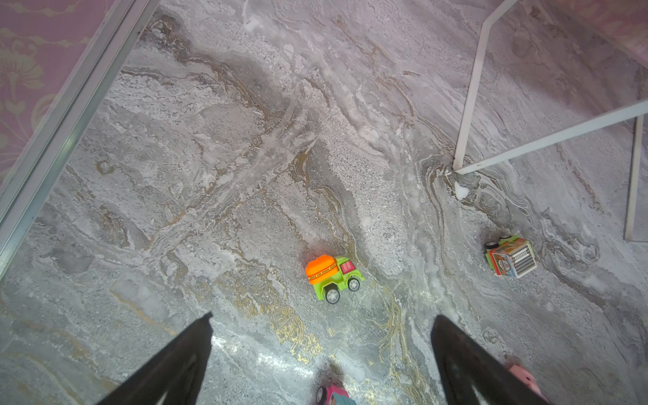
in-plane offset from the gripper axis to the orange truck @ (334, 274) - right: 1 cm / down: 7 cm
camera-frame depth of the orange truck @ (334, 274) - 21 cm
